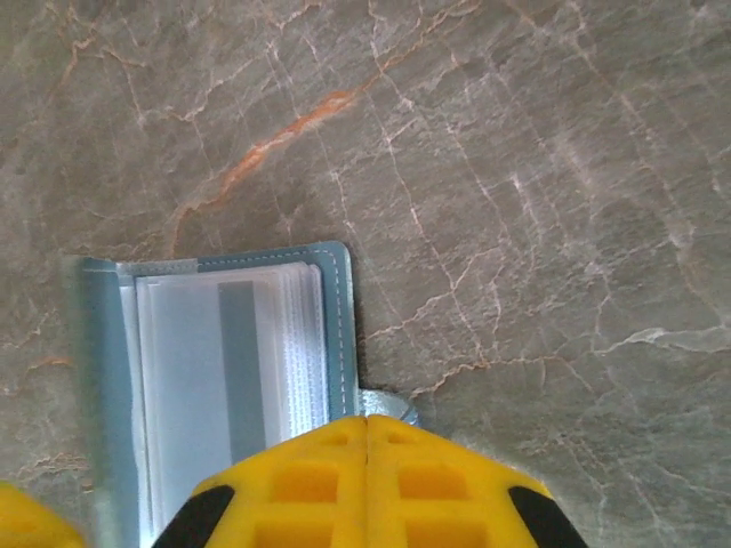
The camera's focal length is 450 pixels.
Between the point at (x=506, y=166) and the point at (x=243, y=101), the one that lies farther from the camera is the point at (x=243, y=101).
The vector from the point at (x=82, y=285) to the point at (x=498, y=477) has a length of 17.6 centimeters.
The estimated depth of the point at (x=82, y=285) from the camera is 17.7 centimeters.
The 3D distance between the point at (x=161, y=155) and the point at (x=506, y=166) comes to 12.2 centimeters.
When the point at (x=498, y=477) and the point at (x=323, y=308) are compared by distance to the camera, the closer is the point at (x=498, y=477).
